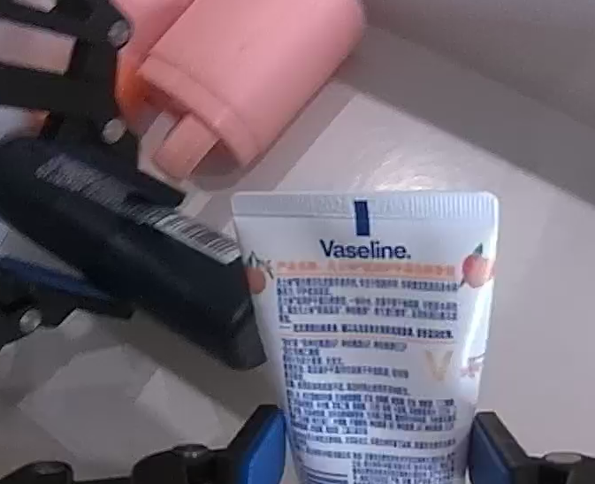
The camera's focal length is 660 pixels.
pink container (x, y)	(232, 45)
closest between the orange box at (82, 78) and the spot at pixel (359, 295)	Not in this picture
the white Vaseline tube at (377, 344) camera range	117 mm
